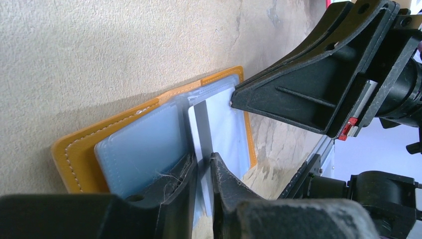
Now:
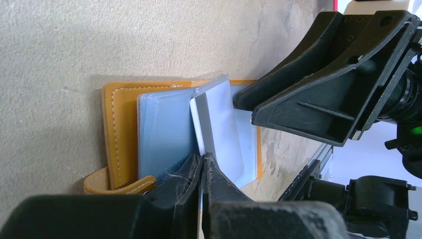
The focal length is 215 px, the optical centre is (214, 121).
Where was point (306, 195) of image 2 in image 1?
[305, 194]
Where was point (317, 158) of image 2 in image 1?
[317, 152]
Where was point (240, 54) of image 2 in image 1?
[216, 57]
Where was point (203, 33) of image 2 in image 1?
[166, 40]
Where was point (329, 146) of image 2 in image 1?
[328, 138]
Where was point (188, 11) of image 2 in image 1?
[143, 18]
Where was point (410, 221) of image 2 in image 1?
[417, 221]
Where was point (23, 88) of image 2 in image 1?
out of view
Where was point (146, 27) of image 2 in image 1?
[86, 44]
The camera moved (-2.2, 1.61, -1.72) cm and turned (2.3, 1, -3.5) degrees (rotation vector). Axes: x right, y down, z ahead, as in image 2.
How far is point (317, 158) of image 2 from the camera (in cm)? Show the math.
In image 1: (317, 152)
Lens distortion: small
Without the rotation = (317, 152) rotated by (-2.3, -1, 3.5) degrees = (311, 167)
Parallax in y = 167 - 158 = 9 px, too small to triangulate
Depth ~ 49.9 cm
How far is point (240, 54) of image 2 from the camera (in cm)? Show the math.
In image 1: (216, 57)
Lens distortion: small
Without the rotation = (216, 57) rotated by (-2.3, -1, 3.5) degrees = (216, 66)
Parallax in x = 216 - 240 = -24 px
Pixels from centre = 216 - 214 = 2 px
Depth = (focal length * move right - pixels from centre * move ahead) / parallax = (215 * (-2.2) - 2 * (-1.72)) / (-24) = (-473 - (-3.44)) / (-24) = -469.56 / (-24) = 19.6 cm
